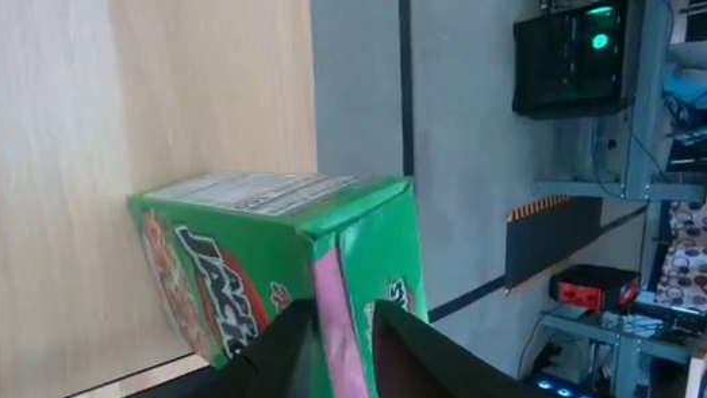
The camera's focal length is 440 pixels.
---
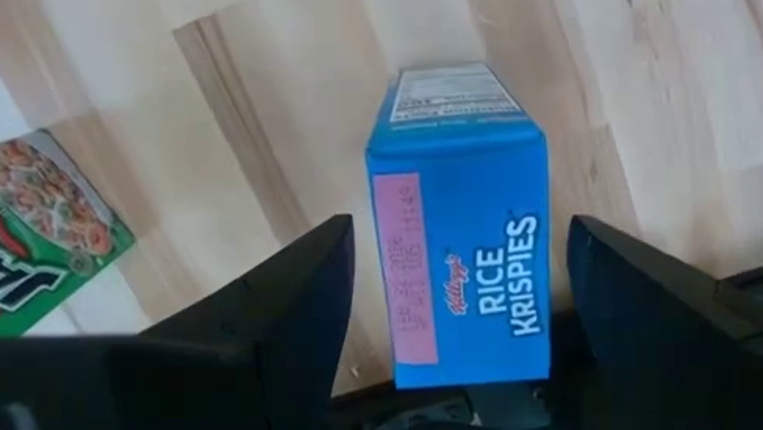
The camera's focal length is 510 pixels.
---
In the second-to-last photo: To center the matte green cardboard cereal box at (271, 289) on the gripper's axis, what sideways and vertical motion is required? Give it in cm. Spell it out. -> two centimetres to the left, zero centimetres up
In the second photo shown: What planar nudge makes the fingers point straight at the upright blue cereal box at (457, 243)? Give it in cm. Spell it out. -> zero centimetres to the left, one centimetre down
